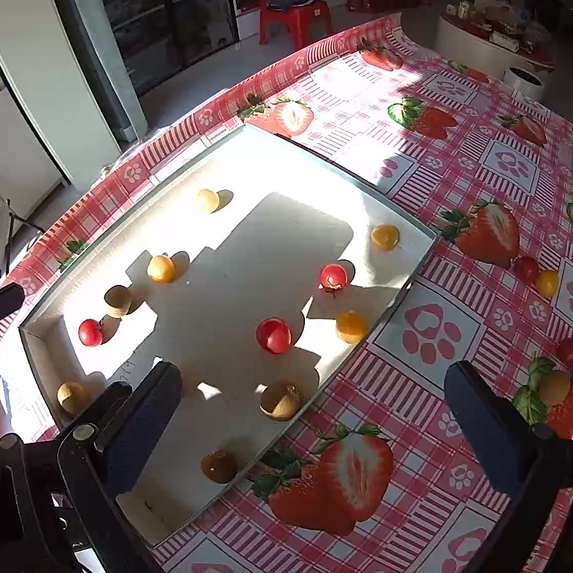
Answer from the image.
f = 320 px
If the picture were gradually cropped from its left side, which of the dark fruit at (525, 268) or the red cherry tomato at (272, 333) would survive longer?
The dark fruit
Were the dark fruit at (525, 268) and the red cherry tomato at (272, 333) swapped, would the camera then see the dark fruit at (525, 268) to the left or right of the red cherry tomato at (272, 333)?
Left
